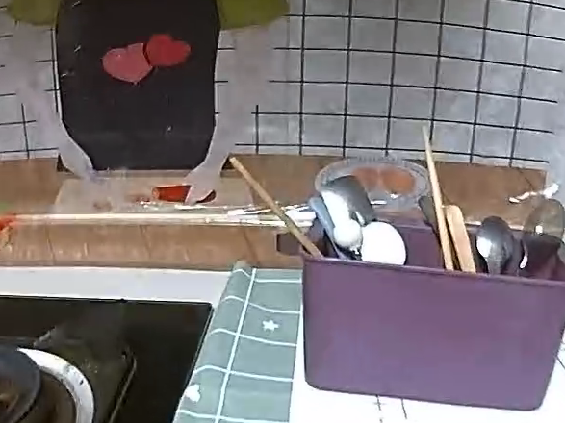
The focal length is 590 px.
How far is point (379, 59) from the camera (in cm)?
50.5
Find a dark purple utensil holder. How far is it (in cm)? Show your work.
Position in the image: (423, 331)
Endpoints: (302, 299), (563, 329)
Span in the image = √((563 − 302)² + (329 − 299)²) = 263 px
Actual span ≈ 18.0 cm
Distance = focal length × actual span ÷ span in the image = 590 × 18.0 ÷ 263 = 40.4 cm
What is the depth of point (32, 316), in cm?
49.6
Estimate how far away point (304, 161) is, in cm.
55.3
